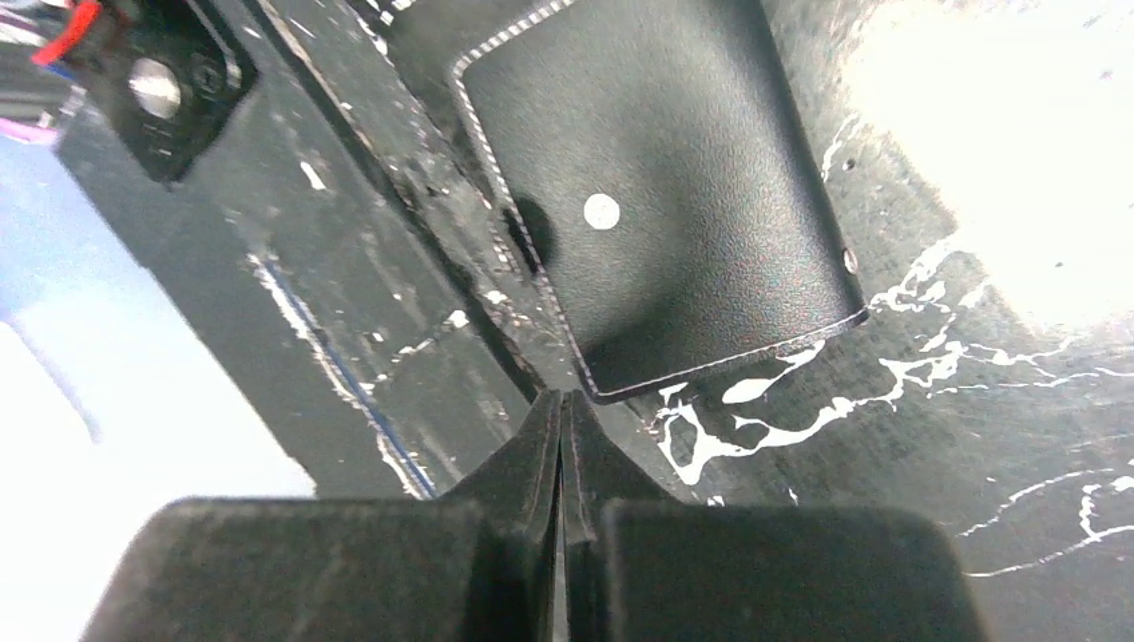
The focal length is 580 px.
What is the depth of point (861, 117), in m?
0.146
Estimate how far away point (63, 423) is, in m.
0.305
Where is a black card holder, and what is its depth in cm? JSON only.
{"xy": [623, 94], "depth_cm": 14.2}
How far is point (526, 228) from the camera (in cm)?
15.4
